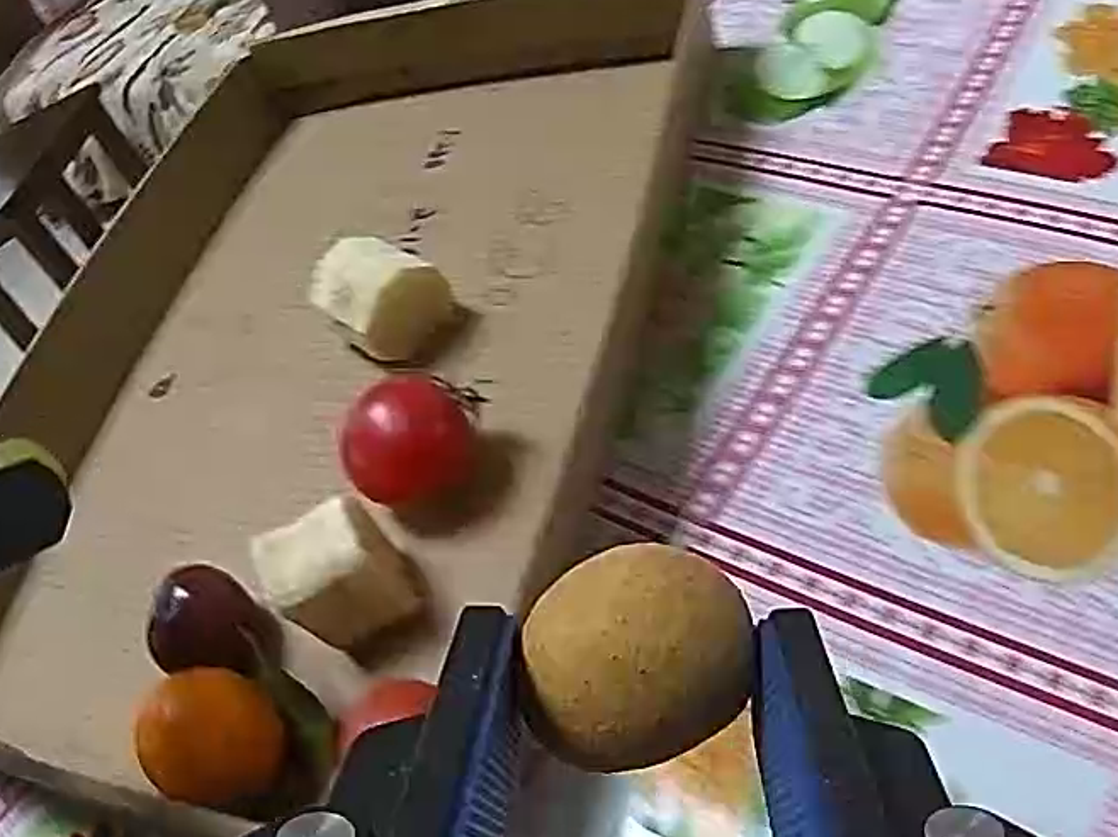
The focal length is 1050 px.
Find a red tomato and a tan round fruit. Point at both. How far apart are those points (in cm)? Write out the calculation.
Red tomato: at (408, 445), depth ≈ 24.4 cm
Tan round fruit: at (644, 637), depth ≈ 11.1 cm
Gap across the image ≈ 5.5 cm
Depth gap = 24.4 − 11.1 = 13.3 cm
Straight-line distance = √(gap across the image² + depth gap²) = √(5.5² + 13.3²) = 14.4 cm
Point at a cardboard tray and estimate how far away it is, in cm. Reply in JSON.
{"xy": [512, 131], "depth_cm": 36.6}
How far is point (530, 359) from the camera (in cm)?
28.6
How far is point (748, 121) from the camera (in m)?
0.33
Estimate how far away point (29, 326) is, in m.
1.70
